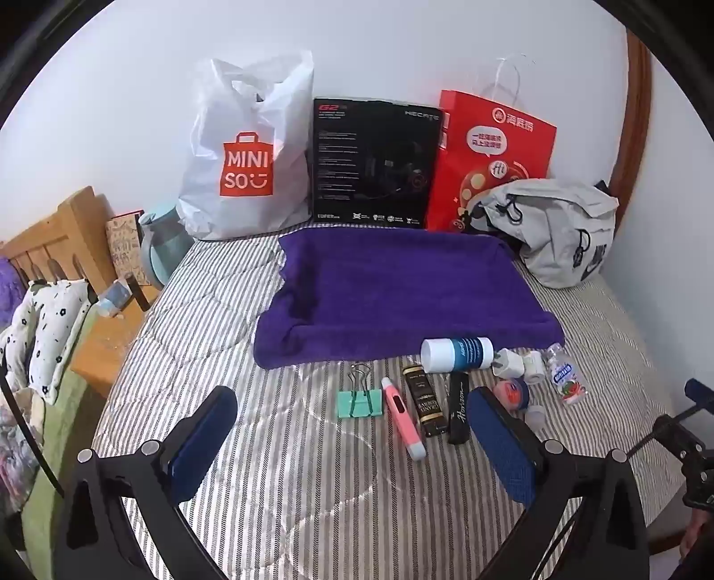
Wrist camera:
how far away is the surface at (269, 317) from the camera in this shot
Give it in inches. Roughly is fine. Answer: approximately 10 inches
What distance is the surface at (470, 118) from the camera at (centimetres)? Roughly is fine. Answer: approximately 32 centimetres
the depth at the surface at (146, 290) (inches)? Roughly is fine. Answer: approximately 23 inches
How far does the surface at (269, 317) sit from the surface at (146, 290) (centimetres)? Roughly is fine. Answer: approximately 57 centimetres
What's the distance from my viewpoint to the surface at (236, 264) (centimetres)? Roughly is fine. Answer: approximately 40 centimetres
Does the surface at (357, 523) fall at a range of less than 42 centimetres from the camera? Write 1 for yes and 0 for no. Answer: 1
